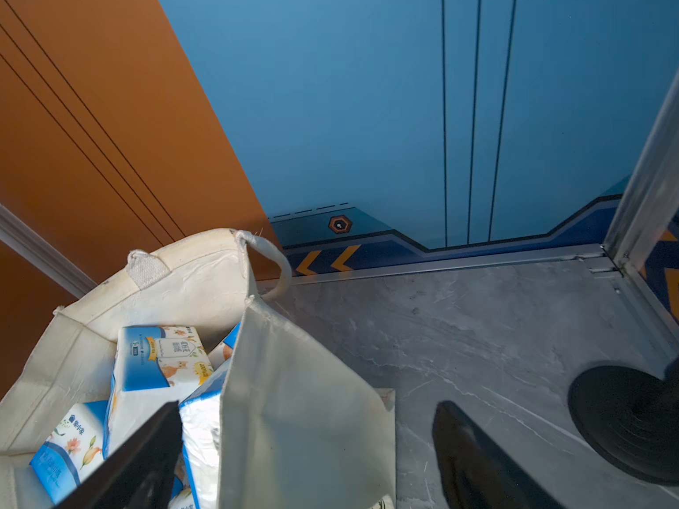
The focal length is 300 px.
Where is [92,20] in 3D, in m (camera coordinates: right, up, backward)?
(-0.326, 0.288, -0.354)

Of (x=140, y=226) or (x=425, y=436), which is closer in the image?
(x=425, y=436)

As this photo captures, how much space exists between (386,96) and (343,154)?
0.327 ft

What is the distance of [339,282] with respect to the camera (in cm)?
62.7

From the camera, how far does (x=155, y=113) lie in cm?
43.7

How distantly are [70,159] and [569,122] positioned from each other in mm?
810

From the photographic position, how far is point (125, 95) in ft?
1.375

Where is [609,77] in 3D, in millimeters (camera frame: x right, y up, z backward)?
(322, 200, -391)

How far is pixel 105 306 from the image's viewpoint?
0.330m

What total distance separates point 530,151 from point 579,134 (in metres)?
0.056

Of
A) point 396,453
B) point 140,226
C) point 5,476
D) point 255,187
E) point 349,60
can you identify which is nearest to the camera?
point 5,476

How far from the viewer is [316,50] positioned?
0.373 metres

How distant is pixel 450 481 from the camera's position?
90 mm

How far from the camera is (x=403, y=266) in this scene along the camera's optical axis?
2.022 ft

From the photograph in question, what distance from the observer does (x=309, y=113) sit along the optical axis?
0.430 meters

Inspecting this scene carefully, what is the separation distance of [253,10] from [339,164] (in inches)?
8.79

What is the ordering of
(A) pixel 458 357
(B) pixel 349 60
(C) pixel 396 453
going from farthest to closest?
(A) pixel 458 357
(C) pixel 396 453
(B) pixel 349 60

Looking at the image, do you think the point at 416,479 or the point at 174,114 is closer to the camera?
the point at 416,479

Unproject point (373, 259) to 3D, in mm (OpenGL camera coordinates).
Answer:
(67, -8, -631)

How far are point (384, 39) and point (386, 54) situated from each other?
16mm

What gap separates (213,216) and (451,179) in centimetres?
44.6

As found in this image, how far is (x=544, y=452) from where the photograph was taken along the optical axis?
1.253ft

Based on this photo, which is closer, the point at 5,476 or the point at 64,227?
the point at 5,476
